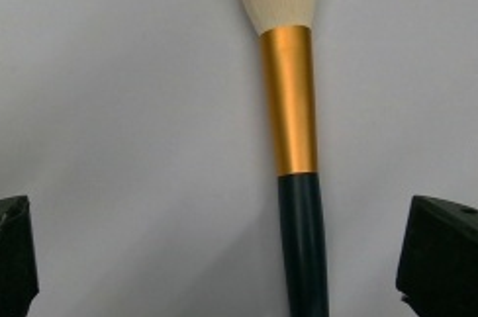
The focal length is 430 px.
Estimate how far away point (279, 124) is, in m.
0.130
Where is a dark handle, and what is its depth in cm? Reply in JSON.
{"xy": [302, 214], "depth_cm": 12.6}
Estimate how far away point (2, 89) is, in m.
0.141
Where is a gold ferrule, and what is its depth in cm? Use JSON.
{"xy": [286, 40], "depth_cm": 12.9}
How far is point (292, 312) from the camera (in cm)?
12.8
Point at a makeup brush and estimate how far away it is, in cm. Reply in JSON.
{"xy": [279, 0], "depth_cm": 12.9}
